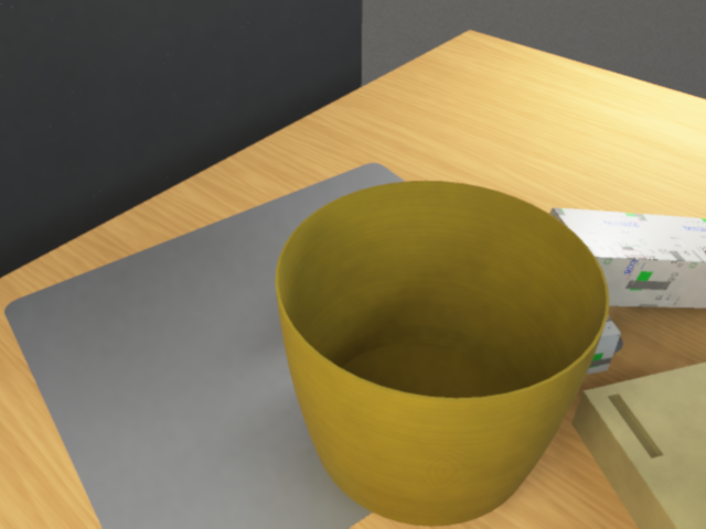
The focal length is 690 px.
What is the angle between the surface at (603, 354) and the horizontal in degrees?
90
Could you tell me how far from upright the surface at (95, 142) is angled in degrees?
0
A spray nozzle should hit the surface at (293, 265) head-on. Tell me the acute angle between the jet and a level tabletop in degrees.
2
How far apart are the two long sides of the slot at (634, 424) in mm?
9
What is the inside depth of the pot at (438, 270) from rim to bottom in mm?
148
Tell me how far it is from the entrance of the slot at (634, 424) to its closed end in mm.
5
